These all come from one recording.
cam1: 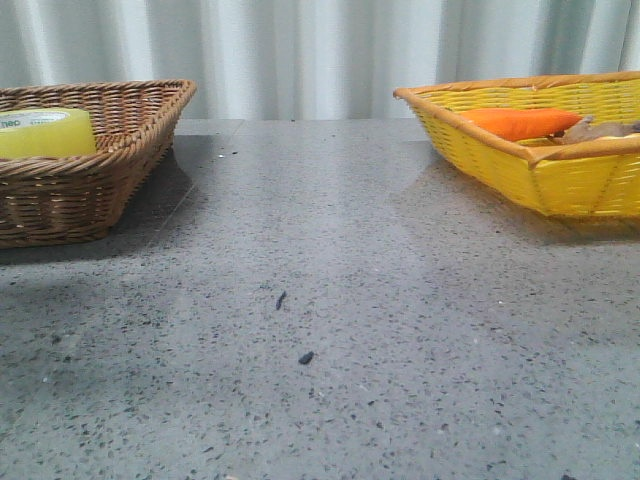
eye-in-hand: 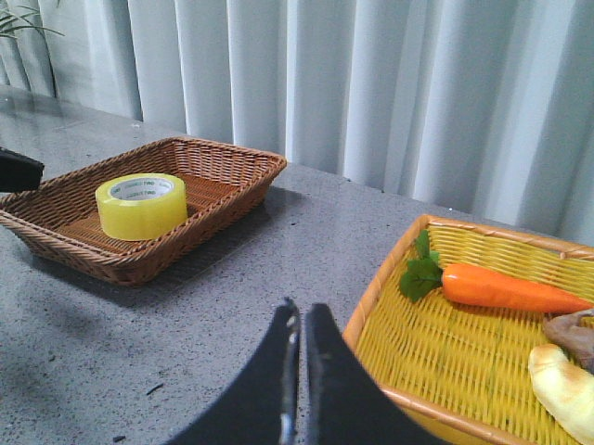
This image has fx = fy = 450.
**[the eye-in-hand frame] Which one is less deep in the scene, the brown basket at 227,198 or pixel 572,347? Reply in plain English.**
Of the two, the brown basket at 227,198 and pixel 572,347, the one nearest the camera is pixel 572,347.

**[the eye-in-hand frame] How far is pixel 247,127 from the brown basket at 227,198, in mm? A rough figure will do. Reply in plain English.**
Taking depth into account, pixel 247,127 and the brown basket at 227,198 are 380 mm apart.

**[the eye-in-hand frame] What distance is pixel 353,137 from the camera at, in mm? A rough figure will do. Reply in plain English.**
Measured from the camera, pixel 353,137 is 781 mm away.

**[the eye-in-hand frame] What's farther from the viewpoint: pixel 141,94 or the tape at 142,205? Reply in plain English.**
In terms of distance to the camera, between pixel 141,94 and the tape at 142,205 the larger belongs to pixel 141,94.

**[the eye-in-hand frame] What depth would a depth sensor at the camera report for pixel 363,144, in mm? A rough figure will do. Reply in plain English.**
Measured from the camera, pixel 363,144 is 775 mm away.

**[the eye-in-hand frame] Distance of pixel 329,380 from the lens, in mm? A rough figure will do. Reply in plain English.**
Pixel 329,380 has a depth from the camera of 78 mm.

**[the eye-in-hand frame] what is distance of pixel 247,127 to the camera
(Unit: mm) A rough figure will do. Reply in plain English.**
Relative to the camera, pixel 247,127 sits at a depth of 914 mm.

